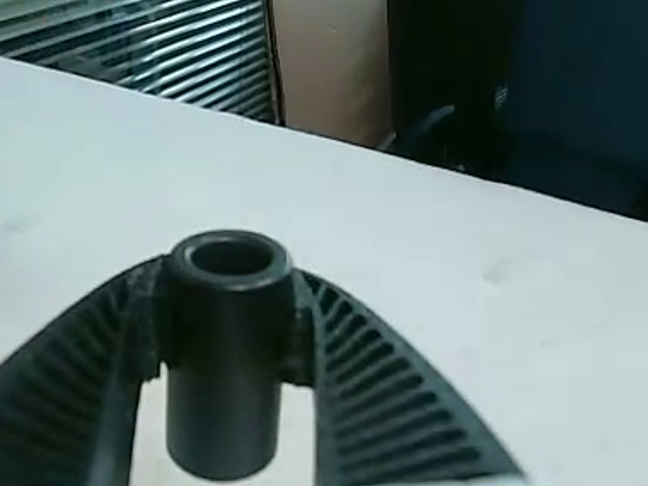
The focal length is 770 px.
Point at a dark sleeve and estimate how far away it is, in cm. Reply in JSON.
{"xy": [229, 347], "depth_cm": 12.0}
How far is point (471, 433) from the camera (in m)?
0.090
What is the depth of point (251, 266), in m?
0.130
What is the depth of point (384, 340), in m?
0.110
